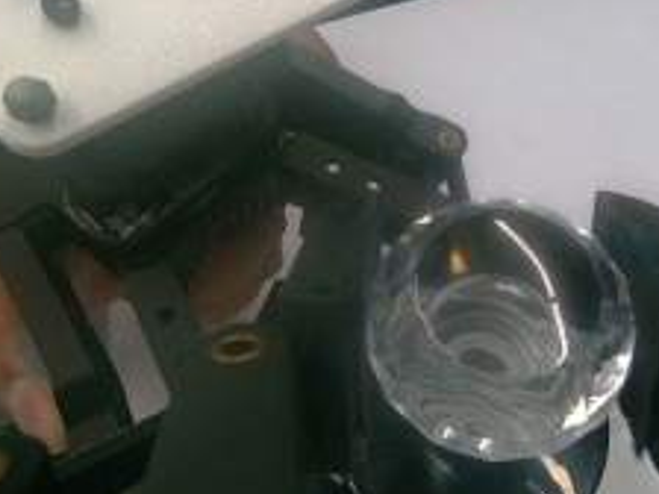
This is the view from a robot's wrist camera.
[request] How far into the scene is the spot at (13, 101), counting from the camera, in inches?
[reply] 3.2 in
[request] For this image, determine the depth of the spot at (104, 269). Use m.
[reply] 0.145 m
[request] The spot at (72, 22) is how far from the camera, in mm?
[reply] 85 mm
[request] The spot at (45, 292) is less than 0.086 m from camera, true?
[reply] no
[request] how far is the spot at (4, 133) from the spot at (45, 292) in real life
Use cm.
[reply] 5.4 cm
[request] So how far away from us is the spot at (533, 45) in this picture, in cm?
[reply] 36.8 cm
